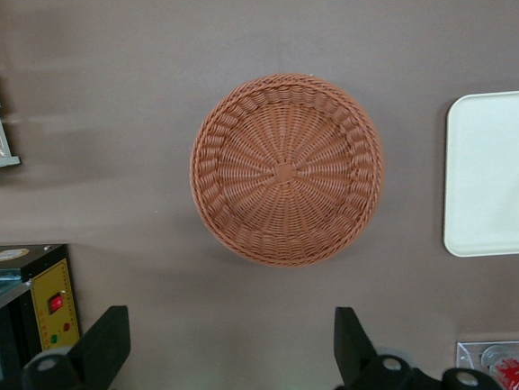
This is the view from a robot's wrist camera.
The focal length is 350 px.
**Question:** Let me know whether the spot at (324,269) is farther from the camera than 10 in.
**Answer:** Yep.

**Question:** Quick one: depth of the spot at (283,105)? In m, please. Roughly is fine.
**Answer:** 0.55 m.

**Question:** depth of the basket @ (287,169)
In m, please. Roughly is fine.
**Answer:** 0.57 m.

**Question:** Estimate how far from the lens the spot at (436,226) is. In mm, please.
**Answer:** 589 mm.

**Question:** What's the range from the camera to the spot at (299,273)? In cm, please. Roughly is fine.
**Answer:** 61 cm.

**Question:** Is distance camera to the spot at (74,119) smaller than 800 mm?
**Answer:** Yep.

